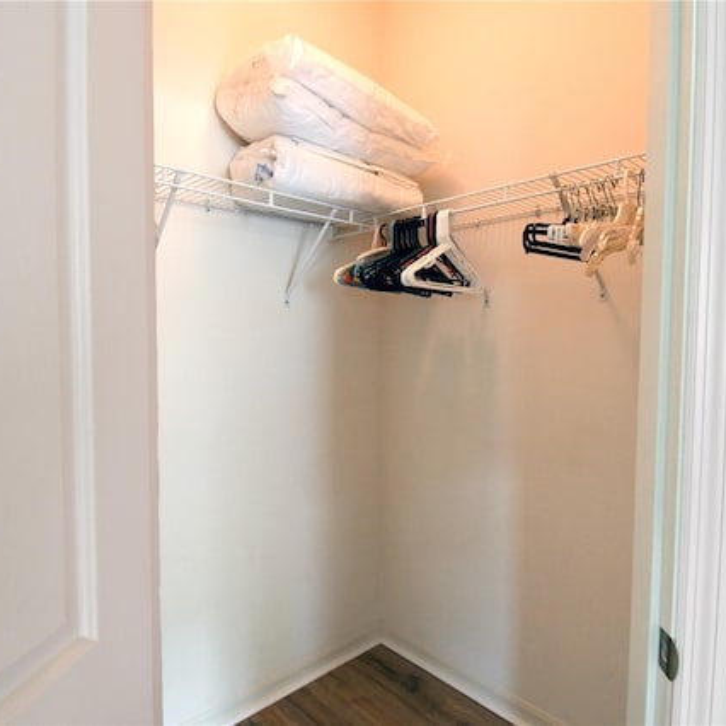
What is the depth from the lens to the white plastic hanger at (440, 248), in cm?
151.3
